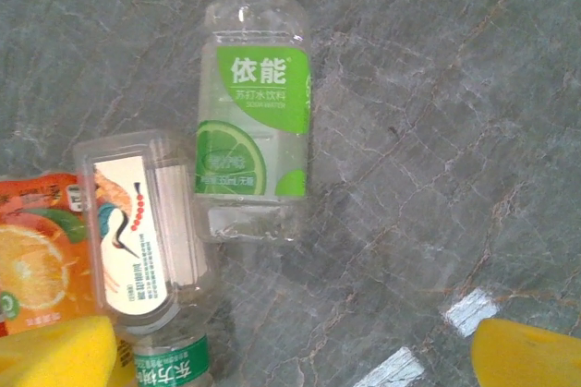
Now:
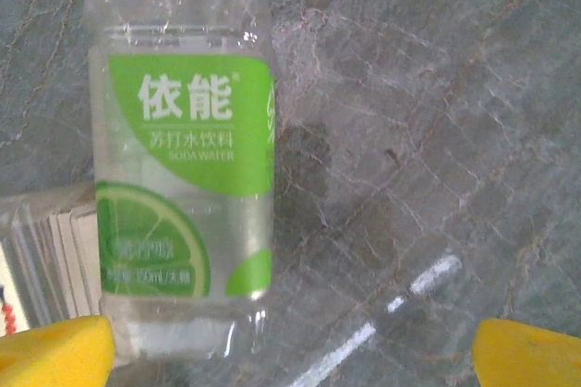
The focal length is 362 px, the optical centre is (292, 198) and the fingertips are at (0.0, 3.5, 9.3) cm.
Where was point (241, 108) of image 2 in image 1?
[291, 78]
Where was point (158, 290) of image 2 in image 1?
[232, 190]
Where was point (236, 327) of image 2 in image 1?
[280, 220]
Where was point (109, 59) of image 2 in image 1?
[216, 49]
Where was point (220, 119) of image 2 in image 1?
[278, 83]
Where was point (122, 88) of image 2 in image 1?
[222, 65]
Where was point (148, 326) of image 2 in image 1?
[223, 215]
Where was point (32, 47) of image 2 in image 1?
[152, 57]
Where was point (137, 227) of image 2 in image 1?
[223, 148]
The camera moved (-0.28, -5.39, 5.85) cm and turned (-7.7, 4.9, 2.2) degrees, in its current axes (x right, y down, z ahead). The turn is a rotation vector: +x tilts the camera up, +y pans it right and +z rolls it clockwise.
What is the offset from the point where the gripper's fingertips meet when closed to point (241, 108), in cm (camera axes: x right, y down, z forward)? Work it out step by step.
Same point in image 1: (291, 78)
Lens distortion: small
With the camera's turn undone = (291, 78) rotated by (7.7, -4.9, -2.2) degrees = (253, 21)
Shift in y = 21 - 108 = -87 px
Pixels from centre = 21 - 198 = -177 px
Depth = (focal length * move down - pixels from centre * move ahead) / shift = (362 * (-5.39) - (-177) * 5.85) / (-87) = (-1951.18 - (-1035.45)) / (-87) = -915.73 / (-87) = 10.5 cm
Right of the camera = (x - centre x) * depth / focal length = (241 - 292) * 10.5 / 362 = -1.5 cm
Down from the camera = (y - centre y) * depth / focal length = (108 - 198) * 10.5 / 362 = -2.6 cm
Offset = (right, down, depth) - fingertips = (-1.5, -2.6, 10.5) - (0.0, 3.5, 9.3) = (-1.5, -6.1, 1.2) cm
Would the fingertips close on that exact spot? no
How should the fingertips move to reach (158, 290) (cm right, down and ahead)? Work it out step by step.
Same point in image 1: (232, 190)
Lens distortion: small
With the camera's turn undone = (232, 190) rotated by (7.7, -4.9, -2.2) degrees = (197, 143)
Shift in y = 143 - 290 = -147 px
Pixels from centre = 143 - 198 = -55 px
Depth = (focal length * move down - pixels from centre * move ahead) / shift = (362 * (-5.39) - (-55) * 5.85) / (-147) = (-1951.18 - (-321.75)) / (-147) = -1629.43 / (-147) = 11.1 cm
Right of the camera = (x - centre x) * depth / focal length = (158 - 292) * 11.1 / 362 = -4.1 cm
Down from the camera = (y - centre y) * depth / focal length = (290 - 198) * 11.1 / 362 = 2.8 cm
Offset = (right, down, depth) - fingertips = (-4.1, 2.8, 11.1) - (0.0, 3.5, 9.3) = (-4.1, -0.7, 1.8) cm
Would the fingertips close on that exact spot? no
